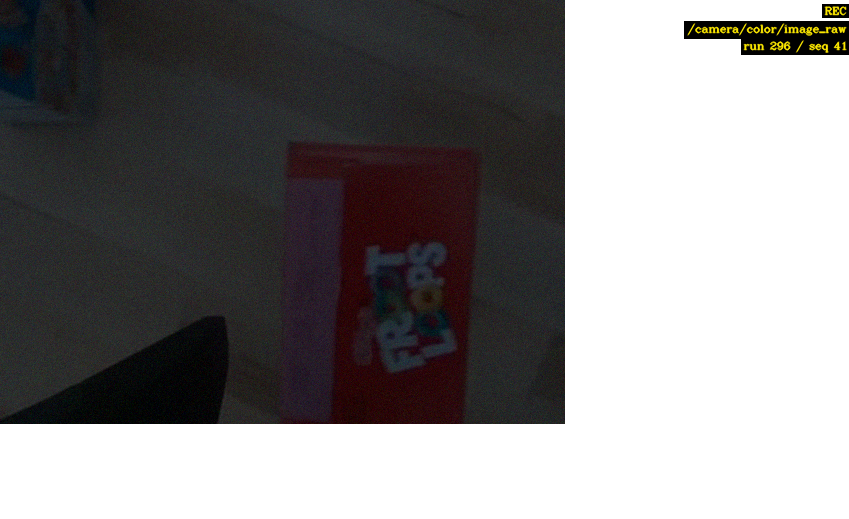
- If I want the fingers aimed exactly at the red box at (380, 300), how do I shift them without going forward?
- Translate 4 millimeters to the left and 3 millimeters up.
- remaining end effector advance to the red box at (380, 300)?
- About 13 millimeters along the axis.
